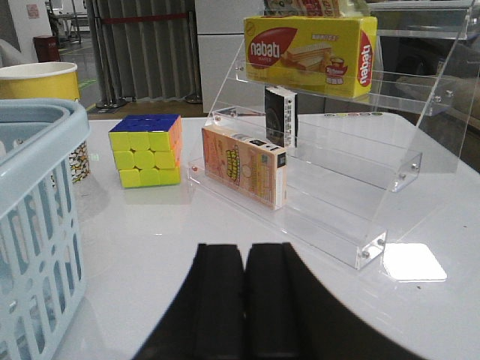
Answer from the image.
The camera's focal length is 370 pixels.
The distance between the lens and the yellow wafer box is 18.8 in.
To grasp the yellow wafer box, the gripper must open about 3.5 in.
